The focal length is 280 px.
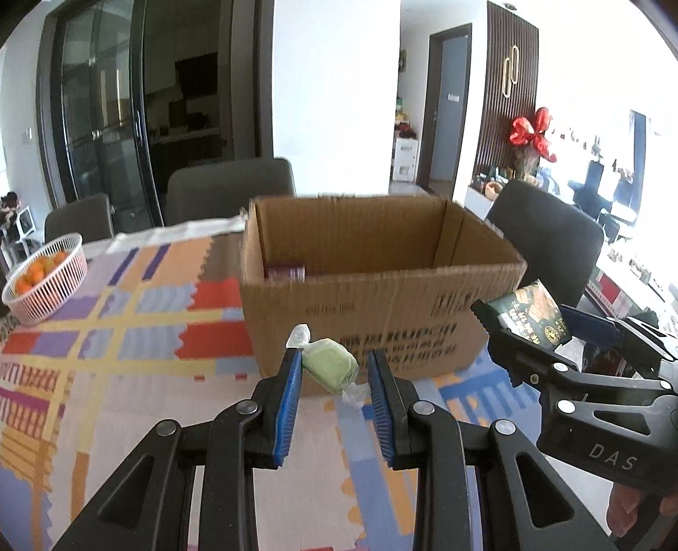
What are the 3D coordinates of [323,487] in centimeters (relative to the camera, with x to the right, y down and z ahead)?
(-1.2, 17.5, 17.7)

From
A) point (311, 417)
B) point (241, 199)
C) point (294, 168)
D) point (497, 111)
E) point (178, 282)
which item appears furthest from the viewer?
point (497, 111)

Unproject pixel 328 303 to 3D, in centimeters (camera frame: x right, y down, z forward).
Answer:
(-0.7, 1.8, 17.5)

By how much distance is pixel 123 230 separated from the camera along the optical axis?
1.35m

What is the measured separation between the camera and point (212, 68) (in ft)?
7.51

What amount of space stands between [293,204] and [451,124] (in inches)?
136.61

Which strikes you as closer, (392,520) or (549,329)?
(549,329)

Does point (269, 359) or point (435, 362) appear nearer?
point (269, 359)

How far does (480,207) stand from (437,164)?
4.617ft

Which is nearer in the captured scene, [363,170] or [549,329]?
[549,329]

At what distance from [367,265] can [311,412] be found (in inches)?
7.27

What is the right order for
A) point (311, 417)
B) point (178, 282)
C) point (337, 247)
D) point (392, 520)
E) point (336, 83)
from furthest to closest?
point (336, 83) → point (178, 282) → point (337, 247) → point (311, 417) → point (392, 520)

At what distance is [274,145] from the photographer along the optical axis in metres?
1.17

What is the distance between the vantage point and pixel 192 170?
2.086 feet

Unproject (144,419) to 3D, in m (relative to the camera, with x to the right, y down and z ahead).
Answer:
(-0.203, 0.148, 0.203)

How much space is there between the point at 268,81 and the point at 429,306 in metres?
1.25

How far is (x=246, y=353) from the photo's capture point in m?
0.29

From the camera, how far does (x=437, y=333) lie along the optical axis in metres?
0.22

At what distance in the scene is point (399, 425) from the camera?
0.07 meters

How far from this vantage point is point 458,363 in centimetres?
26.4

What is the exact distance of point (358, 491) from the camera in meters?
0.17

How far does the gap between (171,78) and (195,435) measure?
3.84m

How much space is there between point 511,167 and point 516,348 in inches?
110.96
